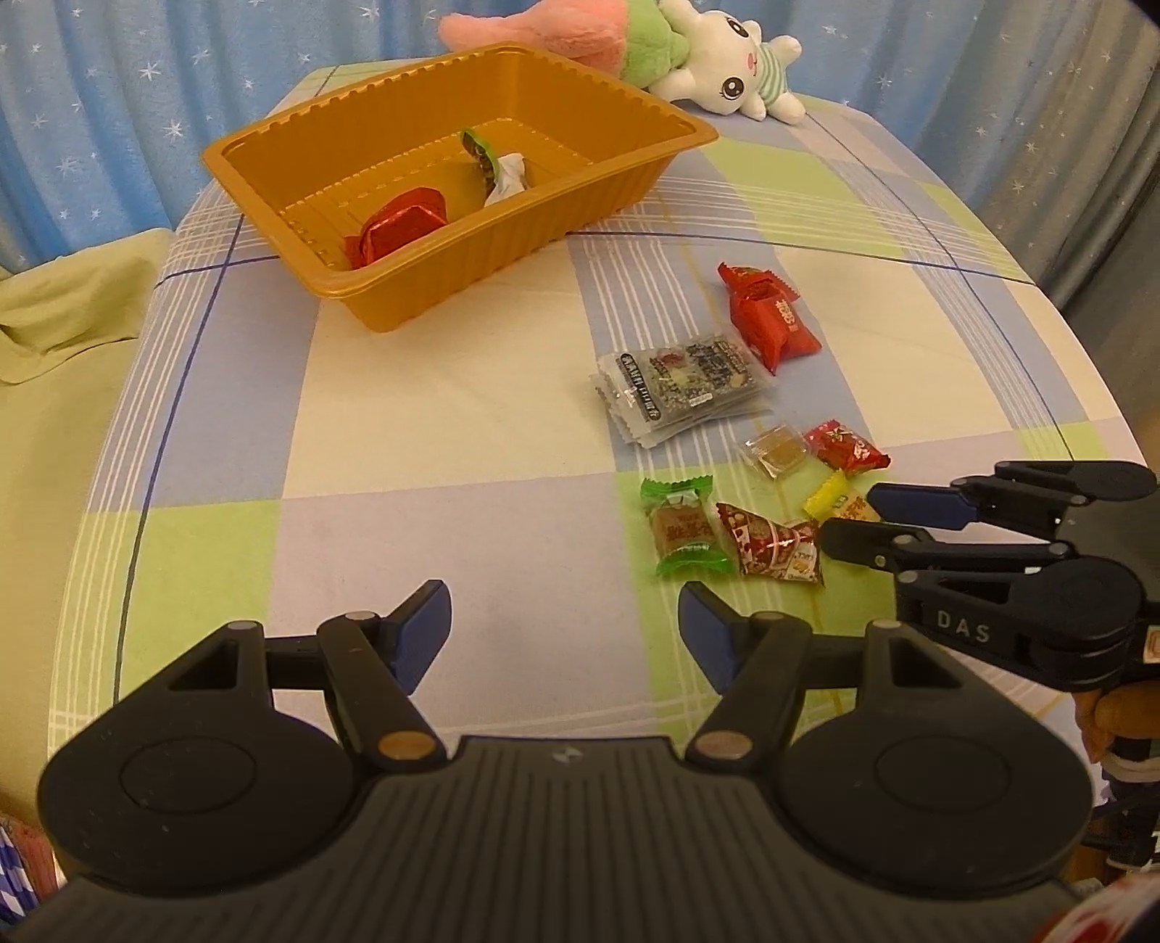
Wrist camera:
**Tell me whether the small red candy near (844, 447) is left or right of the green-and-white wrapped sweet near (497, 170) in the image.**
Right

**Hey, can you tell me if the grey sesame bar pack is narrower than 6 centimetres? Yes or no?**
Yes

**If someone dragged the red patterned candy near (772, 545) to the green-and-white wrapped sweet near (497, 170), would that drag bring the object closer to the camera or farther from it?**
Farther

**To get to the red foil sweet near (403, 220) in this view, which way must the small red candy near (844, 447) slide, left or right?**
Left

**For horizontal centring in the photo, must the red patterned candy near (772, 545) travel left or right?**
Left

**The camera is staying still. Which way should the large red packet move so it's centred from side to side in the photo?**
Left

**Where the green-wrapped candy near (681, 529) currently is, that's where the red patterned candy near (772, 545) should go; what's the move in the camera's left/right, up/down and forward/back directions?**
Left by 3.7 centimetres, up by 0.7 centimetres, forward by 0.4 centimetres

